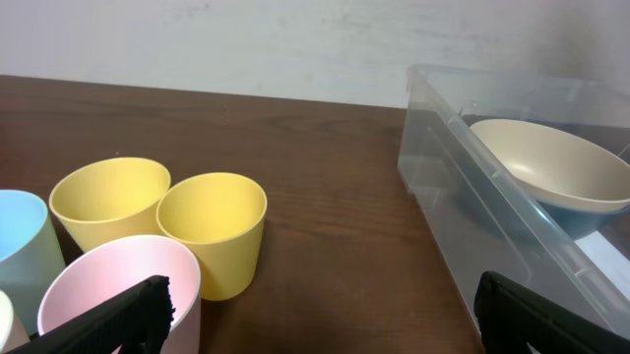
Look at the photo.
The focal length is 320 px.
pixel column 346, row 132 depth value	52.0 cm
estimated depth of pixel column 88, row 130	45.0 cm
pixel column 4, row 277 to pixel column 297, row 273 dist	19.9 cm
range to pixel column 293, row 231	33.5 cm
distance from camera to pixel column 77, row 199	24.4 cm
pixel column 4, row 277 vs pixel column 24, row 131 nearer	pixel column 4, row 277
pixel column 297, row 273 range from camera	29.3 cm
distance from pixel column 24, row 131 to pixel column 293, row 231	40.6 cm
